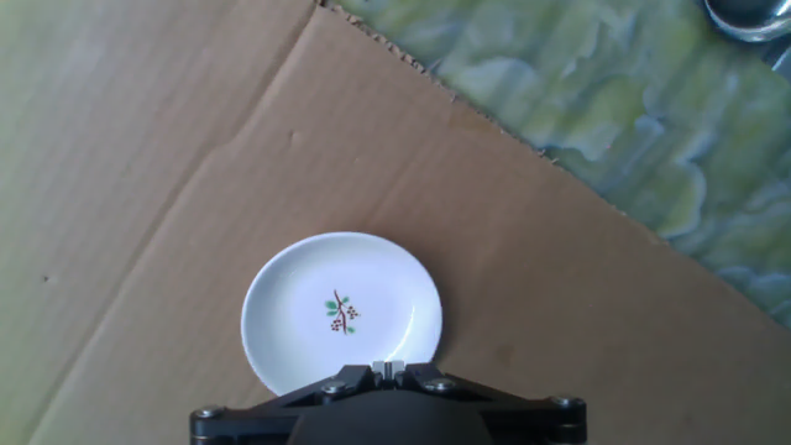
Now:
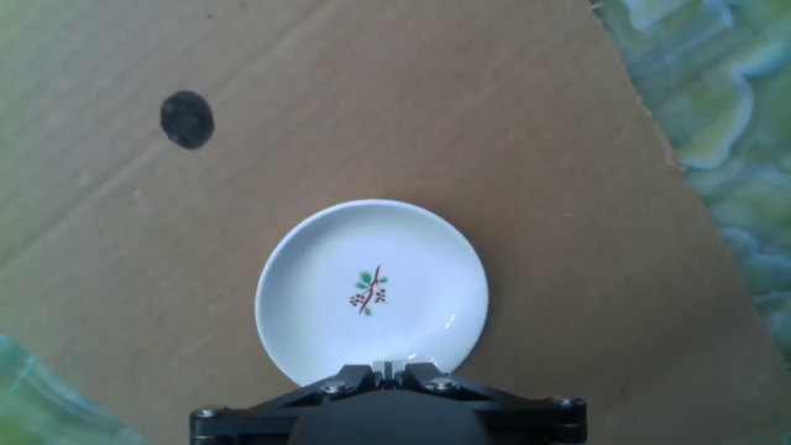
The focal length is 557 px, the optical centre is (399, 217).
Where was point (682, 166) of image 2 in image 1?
[666, 240]
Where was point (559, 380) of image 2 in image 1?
[629, 426]
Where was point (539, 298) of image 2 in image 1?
[590, 371]
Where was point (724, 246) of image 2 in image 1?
[724, 284]
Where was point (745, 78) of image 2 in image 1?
[691, 161]
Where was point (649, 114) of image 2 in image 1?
[624, 214]
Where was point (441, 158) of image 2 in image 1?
[479, 298]
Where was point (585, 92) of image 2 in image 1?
[569, 217]
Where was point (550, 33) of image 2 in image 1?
[528, 190]
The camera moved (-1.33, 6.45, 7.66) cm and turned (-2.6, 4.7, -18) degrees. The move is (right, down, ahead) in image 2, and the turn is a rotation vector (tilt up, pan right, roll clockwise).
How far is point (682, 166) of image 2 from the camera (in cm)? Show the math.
Same point in image 1: (666, 240)
Lens distortion: small
Corrected for the turn = (666, 240) rotated by (2.6, -4.7, 18) degrees = (596, 286)
Disparity in y = 286 - 166 = 120 px
Pixels from centre = 286 - 217 = 69 px
Depth = (focal length * move down - pixels from centre * move ahead) / disparity = (557 * 6.45 - 69 * 7.66) / 120 = (3592.65 - 528.54) / 120 = 3064.11 / 120 = 25.5 cm
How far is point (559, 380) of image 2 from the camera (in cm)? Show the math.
Same point in image 1: (629, 426)
Lens distortion: small
Corrected for the turn = (629, 426) rotated by (2.6, -4.7, 18) degrees = (506, 444)
Disparity in y = 444 - 380 = 64 px
Pixels from centre = 444 - 217 = 227 px
Depth = (focal length * move down - pixels from centre * move ahead) / disparity = (557 * 6.45 - 227 * 7.66) / 64 = (3592.65 - 1738.82) / 64 = 1853.83 / 64 = 29.0 cm
